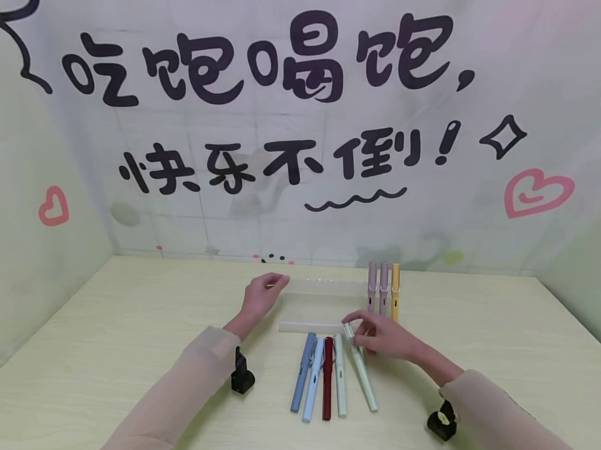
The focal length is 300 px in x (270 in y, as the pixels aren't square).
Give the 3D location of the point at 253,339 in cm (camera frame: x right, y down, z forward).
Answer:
(-8.4, 22.7, 53.5)

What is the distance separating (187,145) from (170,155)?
0.134 ft

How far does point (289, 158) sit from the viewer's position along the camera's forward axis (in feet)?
1.82

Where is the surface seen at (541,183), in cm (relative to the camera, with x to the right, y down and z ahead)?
(45.6, -8.6, 57.6)

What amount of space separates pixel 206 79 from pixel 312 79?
0.17m

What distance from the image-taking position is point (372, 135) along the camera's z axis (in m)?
0.53

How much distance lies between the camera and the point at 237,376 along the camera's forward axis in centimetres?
42.1

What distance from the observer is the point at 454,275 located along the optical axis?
28.21 inches

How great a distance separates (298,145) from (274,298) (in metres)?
0.30

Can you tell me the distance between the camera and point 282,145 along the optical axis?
53.7 cm

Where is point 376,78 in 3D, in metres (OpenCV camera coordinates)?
(0.118, -0.252, 0.466)

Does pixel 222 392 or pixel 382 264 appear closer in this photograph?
pixel 222 392

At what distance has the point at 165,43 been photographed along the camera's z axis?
439 millimetres

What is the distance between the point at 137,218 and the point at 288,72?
0.46 metres

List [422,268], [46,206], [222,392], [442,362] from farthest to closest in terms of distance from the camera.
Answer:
[422,268] → [46,206] → [222,392] → [442,362]

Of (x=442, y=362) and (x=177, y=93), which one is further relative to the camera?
(x=177, y=93)

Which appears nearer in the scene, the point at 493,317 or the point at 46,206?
the point at 46,206

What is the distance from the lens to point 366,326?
512 millimetres

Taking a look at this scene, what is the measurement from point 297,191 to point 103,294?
45.9cm

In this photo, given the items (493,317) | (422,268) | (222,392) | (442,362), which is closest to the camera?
(442,362)

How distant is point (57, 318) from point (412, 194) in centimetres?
72.4

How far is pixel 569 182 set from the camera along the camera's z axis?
0.57 meters

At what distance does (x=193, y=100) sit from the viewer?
0.49 meters
